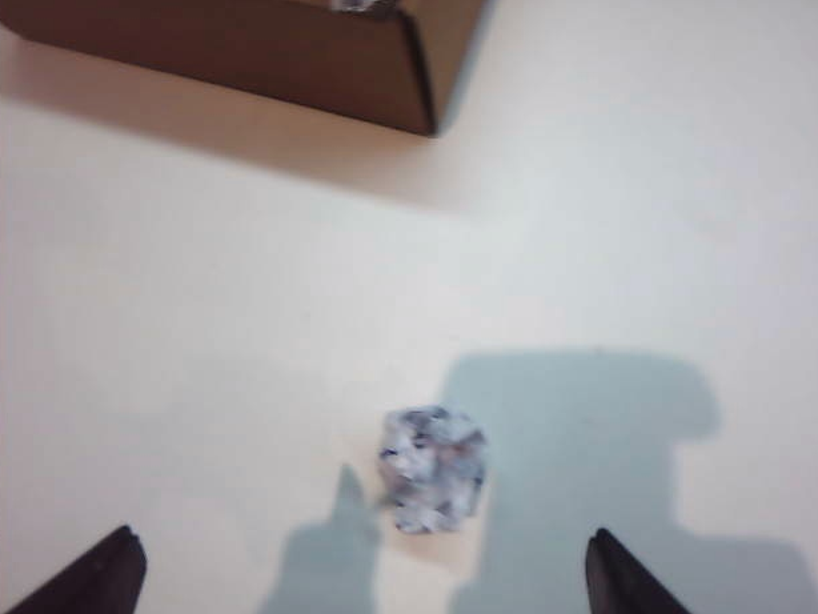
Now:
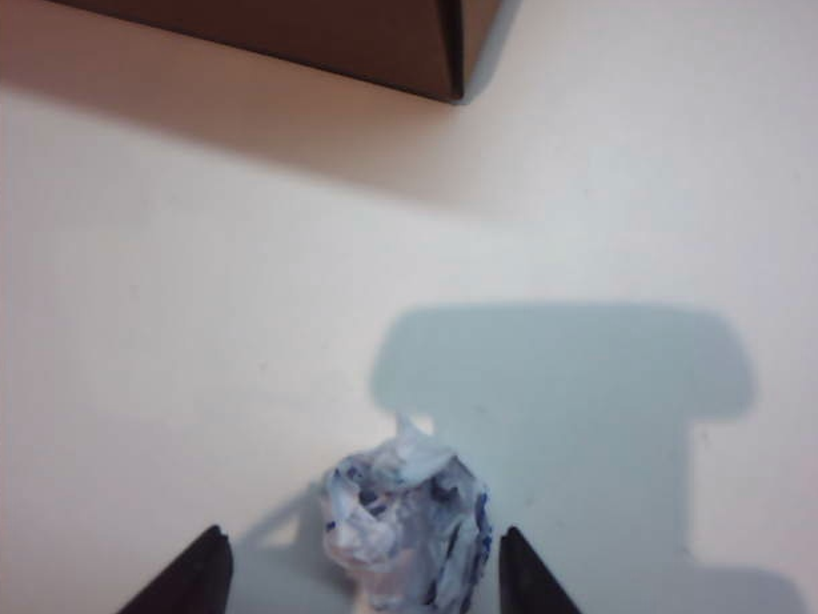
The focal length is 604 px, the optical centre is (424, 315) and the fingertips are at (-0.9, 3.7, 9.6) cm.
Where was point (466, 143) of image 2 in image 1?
[438, 163]
